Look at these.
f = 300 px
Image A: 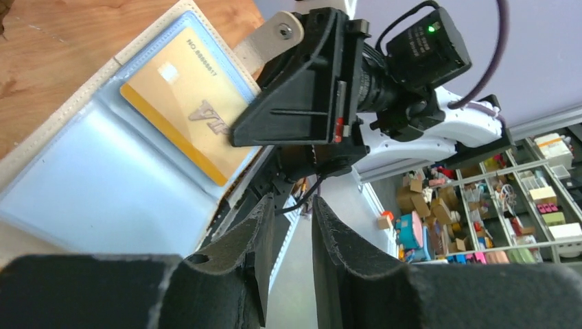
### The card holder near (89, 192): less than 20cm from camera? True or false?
true

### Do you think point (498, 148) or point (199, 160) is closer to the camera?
point (199, 160)

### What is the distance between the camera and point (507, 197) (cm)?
428.3cm

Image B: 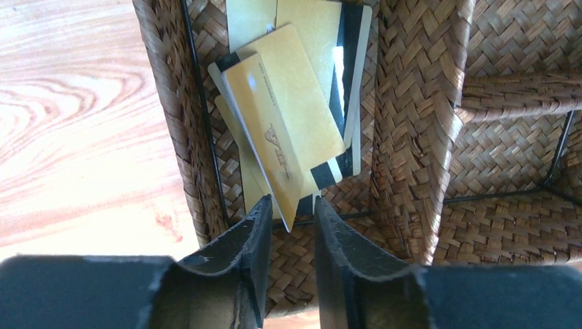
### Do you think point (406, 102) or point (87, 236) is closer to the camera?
point (406, 102)

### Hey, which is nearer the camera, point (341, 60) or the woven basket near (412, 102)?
the woven basket near (412, 102)

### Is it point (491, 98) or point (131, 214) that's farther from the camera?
point (131, 214)

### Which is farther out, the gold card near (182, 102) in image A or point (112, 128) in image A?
the gold card near (182, 102) in image A

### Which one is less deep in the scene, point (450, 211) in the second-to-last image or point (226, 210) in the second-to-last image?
point (226, 210) in the second-to-last image

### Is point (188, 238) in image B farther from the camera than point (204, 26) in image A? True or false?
true

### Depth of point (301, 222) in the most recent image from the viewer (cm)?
21.8cm

